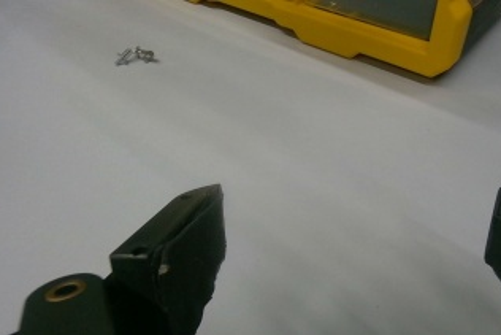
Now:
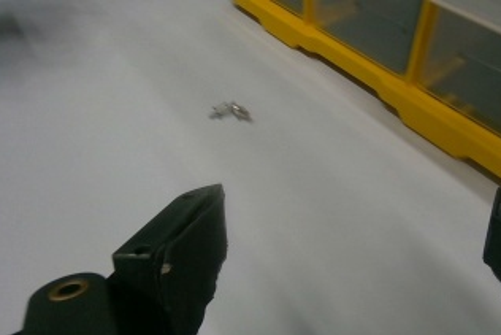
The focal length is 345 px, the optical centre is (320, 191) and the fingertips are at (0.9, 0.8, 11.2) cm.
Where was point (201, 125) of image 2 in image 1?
[111, 75]
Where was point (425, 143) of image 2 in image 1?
[324, 53]
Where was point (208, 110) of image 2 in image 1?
[113, 57]
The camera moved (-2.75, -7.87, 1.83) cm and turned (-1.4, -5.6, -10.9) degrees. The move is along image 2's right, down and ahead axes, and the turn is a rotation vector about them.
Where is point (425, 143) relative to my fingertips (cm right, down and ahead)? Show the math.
Same point in image 1: (324, 53)
Lens distortion: small
With the camera's turn undone = (324, 53) rotated by (1.4, 5.6, 10.9) degrees = (385, 48)
Disparity in y = 48 - 143 = -95 px
Pixels from centre = 48 - 191 = -143 px
Depth = (focal length * move down - pixels from centre * move ahead) / disparity = (345 * (-7.87) - (-143) * 1.83) / (-95) = (-2715.15 - (-261.69)) / (-95) = -2453.46 / (-95) = 25.8 cm
Right of the camera = (x - centre x) * depth / focal length = (425 - 320) * 25.8 / 345 = 7.9 cm
Down from the camera = (y - centre y) * depth / focal length = (143 - 191) * 25.8 / 345 = -3.6 cm
Offset = (right, down, depth) - fingertips = (7.9, -3.6, 25.8) - (0.9, 0.8, 11.2) = (7.0, -4.4, 14.6) cm
Between the fingers? no
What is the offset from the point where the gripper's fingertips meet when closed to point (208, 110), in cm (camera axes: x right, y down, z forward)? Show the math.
Same point in image 1: (113, 57)
Lens distortion: small
With the camera's turn undone = (113, 57) rotated by (1.4, 5.6, 10.9) degrees = (182, 22)
Disparity in y = 22 - 110 = -88 px
Pixels from centre = 22 - 191 = -169 px
Depth = (focal length * move down - pixels from centre * move ahead) / disparity = (345 * (-7.87) - (-169) * 1.83) / (-88) = (-2715.15 - (-309.27)) / (-88) = -2405.88 / (-88) = 27.3 cm
Right of the camera = (x - centre x) * depth / focal length = (208 - 320) * 27.3 / 345 = -8.9 cm
Down from the camera = (y - centre y) * depth / focal length = (110 - 191) * 27.3 / 345 = -6.4 cm
Offset = (right, down, depth) - fingertips = (-8.9, -6.4, 27.3) - (0.9, 0.8, 11.2) = (-9.8, -7.2, 16.1) cm
Between the fingers? no
